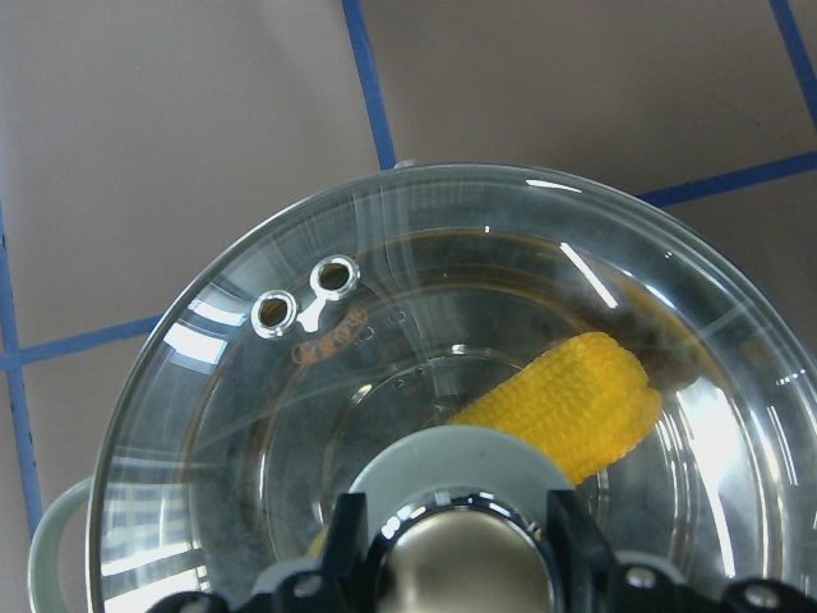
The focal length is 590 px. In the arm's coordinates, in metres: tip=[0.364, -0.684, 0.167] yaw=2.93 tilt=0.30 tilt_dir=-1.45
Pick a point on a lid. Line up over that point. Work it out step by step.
Lid: at (424, 299)
Where the gripper would land: (456, 524)
Gap right in the image ~ -0.013 m
Gap up in the image ~ 0.078 m
Image right, in the arm's axes = (cos(yaw), sin(yaw)) = (cos(2.93), sin(2.93)) = (-0.978, 0.210)
Image up, in the arm's axes = (-sin(yaw), cos(yaw)) = (-0.210, -0.978)
Move = gap right * image right + gap up * image up = -0.013 * (-0.978, 0.210) + 0.078 * (-0.210, -0.978) = (-0.004, -0.079) m
Target = tip + move = (0.364, -0.684) + (-0.004, -0.079) = (0.360, -0.763) m
Length of the move = sqrt((-0.004)**2 + (-0.079)**2) = 0.079 m
Already lined up (within 0.02 m)? 0.079 >= 0.02, so no
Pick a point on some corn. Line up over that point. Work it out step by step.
Corn: at (580, 402)
Where the gripper would land: (456, 524)
Gap right in the image ~ 0.046 m
Gap up in the image ~ 0.033 m
Image right, in the arm's axes = (cos(yaw), sin(yaw)) = (cos(2.93), sin(2.93)) = (-0.978, 0.210)
Image up, in the arm's axes = (-sin(yaw), cos(yaw)) = (-0.210, -0.978)
Move = gap right * image right + gap up * image up = 0.046 * (-0.978, 0.210) + 0.033 * (-0.210, -0.978) = (-0.052, -0.023) m
Target = tip + move = (0.364, -0.684) + (-0.052, -0.023) = (0.312, -0.707) m
Length of the move = sqrt((-0.052)**2 + (-0.023)**2) = 0.057 m
Already lined up (within 0.02 m)? 0.057 >= 0.02, so no
